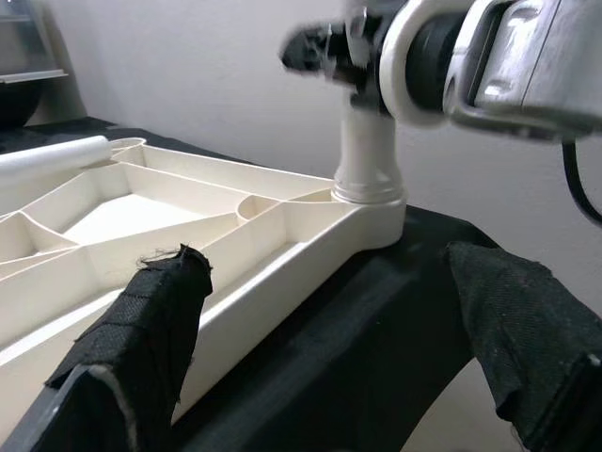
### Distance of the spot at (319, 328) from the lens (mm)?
226

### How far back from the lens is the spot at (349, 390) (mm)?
208

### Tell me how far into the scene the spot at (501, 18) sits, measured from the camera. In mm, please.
122

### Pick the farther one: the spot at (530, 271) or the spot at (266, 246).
spot at (266, 246)

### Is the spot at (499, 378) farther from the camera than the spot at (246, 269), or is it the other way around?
spot at (246, 269)

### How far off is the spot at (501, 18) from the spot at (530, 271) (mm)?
90

